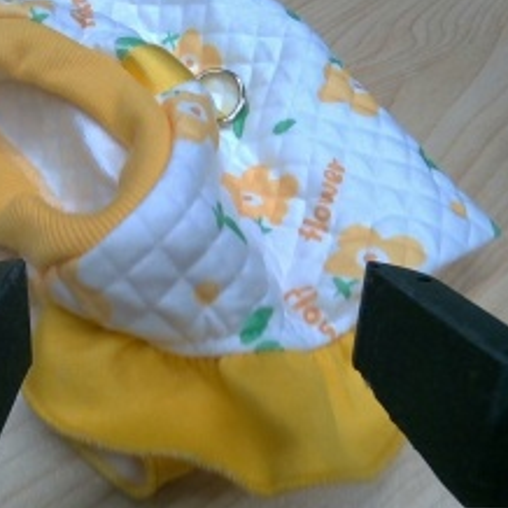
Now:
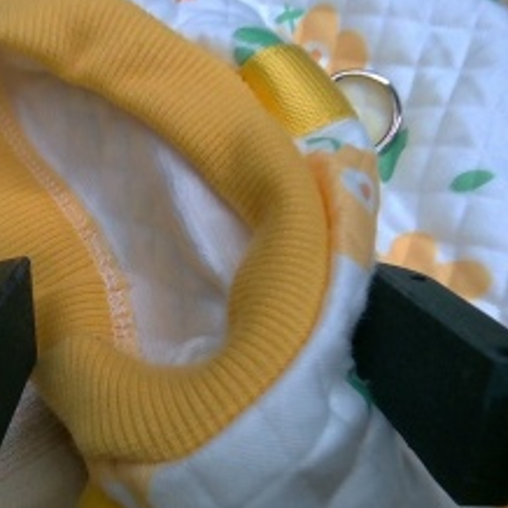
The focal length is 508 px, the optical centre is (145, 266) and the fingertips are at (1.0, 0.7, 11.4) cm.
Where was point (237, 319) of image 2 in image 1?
[121, 185]
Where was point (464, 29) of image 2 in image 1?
[278, 37]
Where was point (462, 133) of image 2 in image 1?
[278, 99]
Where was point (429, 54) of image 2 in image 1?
[258, 55]
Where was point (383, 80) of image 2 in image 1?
[232, 74]
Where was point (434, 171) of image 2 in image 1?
[264, 124]
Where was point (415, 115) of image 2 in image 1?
[253, 93]
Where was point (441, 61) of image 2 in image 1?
[266, 58]
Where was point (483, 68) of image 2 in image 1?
[289, 60]
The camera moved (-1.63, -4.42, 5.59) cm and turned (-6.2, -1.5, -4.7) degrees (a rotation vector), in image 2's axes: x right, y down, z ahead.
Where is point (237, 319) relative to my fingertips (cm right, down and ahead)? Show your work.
Match in image 1: (121, 185)
Lens distortion: small
With the camera's turn undone = (121, 185) rotated by (6.2, 1.5, 4.7) degrees = (143, 126)
Disparity in y = 126 − 319 = -193 px
Pixels from centre = 126 − 266 = -140 px
Depth = (focal length × move down − pixels from centre × move ahead) / disparity = (508 × (-4.42) − (-140) × 5.59) / (-193) = (-2245.36 − (-782.6)) / (-193) = -1462.76 / (-193) = 7.6 cm
Right of the camera = (x − centre x) × depth / focal length = (237 − 145) × 7.6 / 508 = 1.4 cm
Down from the camera = (y − centre y) × depth / focal length = (319 − 266) × 7.6 / 508 = 0.8 cm
From the fingertips = (right, down, depth) − fingertips = (1.4, 0.8, 7.6) − (1.0, 0.7, 11.4) = (0.4, 0.1, -3.8) cm
Between the fingers? maybe
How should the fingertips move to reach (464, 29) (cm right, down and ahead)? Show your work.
Match in image 1: (278, 37)
Lens distortion: small
With the camera's turn undone = (278, 37) rotated by (6.2, 1.5, 4.7) degrees = (322, -22)
Disparity in x = 322 − 464 = -142 px
Pixels from centre = 322 − 145 = 177 px
Depth = (focal length × move right − pixels from centre × move ahead) / disparity = (508 × (-1.63) − 177 × 5.59) / (-142) = (-828.04 − 989.43) / (-142) = -1817.47 / (-142) = 12.8 cm
Right of the camera ≈ 8.2 cm
Down from the camera ≈ -6.1 cm
From the fingertips = (right, down, depth) − fingertips = (8.2, -6.1, 12.8) − (1.0, 0.7, 11.4) = (7.2, -6.8, 1.4) cm
Between the fingers? no
